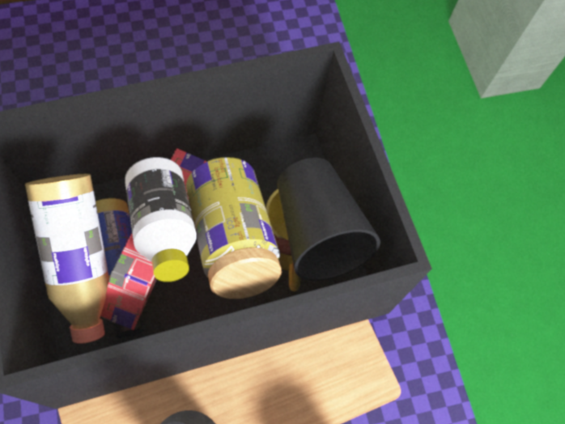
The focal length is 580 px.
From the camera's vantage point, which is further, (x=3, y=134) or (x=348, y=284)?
(x=3, y=134)

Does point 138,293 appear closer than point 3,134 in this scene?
Yes

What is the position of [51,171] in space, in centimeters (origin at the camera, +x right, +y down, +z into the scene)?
(-26.2, -4.6, 66.1)

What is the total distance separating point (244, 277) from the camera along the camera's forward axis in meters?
0.52

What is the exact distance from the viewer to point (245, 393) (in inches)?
24.86

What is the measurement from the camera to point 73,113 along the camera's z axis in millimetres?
580

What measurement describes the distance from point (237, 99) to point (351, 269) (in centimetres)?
22.5

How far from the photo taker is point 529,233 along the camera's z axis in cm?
172.3

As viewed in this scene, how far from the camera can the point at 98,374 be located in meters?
0.52

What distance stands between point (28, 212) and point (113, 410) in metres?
0.24

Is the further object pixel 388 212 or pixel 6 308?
pixel 388 212

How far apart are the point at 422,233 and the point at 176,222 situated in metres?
1.30

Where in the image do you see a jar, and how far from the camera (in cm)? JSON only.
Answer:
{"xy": [232, 228], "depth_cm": 51.5}

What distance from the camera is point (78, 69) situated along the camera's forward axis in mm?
785

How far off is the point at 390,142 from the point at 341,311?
131.0 centimetres

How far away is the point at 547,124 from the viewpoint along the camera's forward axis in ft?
6.17

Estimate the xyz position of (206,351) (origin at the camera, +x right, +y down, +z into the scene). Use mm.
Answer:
(-74, 136, 565)

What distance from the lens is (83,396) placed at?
591 millimetres
